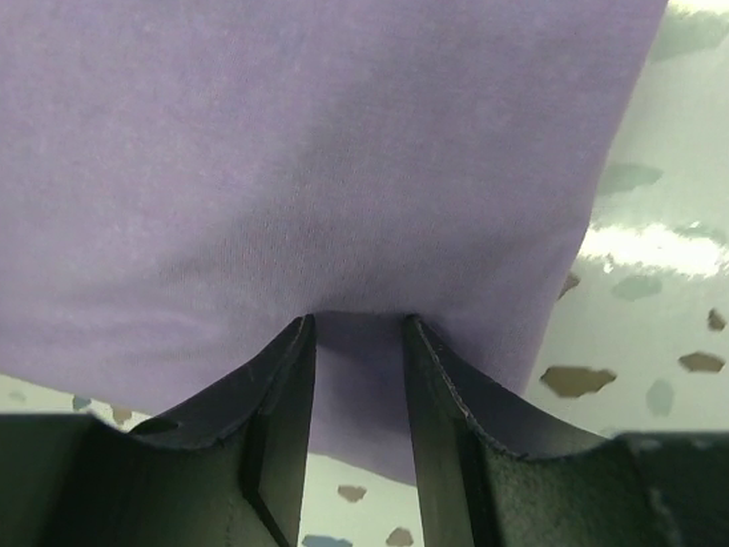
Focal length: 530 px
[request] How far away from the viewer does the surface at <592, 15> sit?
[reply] about 10.7 centimeters
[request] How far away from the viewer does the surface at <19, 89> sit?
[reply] about 15.2 centimeters
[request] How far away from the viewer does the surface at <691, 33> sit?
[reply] about 11.1 centimeters
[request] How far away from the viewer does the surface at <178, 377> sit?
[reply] about 17.4 centimeters
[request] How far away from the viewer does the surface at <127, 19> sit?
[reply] about 13.5 centimeters
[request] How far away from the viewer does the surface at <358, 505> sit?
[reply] about 18.5 centimeters
